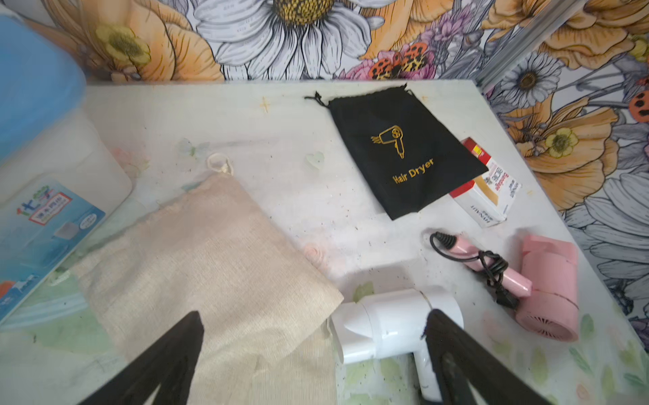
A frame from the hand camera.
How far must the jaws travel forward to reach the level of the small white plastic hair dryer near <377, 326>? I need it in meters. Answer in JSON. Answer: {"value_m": 0.115}
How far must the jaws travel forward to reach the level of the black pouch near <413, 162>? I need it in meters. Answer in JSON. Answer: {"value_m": 0.349}
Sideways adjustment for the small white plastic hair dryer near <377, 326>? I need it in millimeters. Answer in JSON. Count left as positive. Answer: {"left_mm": -72}
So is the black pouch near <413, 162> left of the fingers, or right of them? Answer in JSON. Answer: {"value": "right"}
